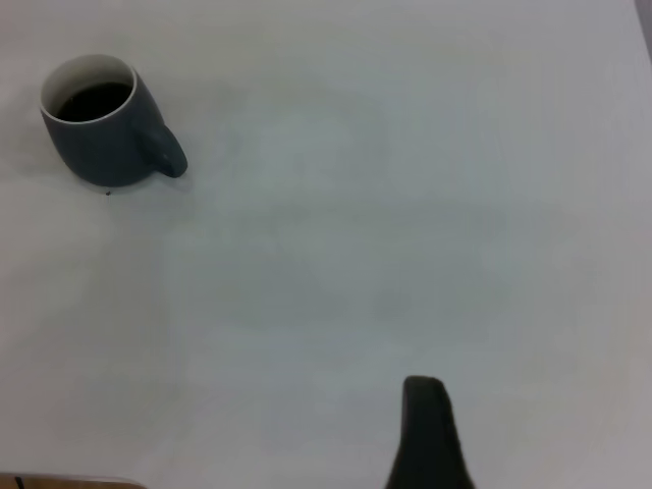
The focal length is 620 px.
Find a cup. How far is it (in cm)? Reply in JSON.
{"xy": [103, 132], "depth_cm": 50.7}
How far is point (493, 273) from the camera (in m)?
0.524
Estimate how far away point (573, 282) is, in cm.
52.0
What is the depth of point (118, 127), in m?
0.510
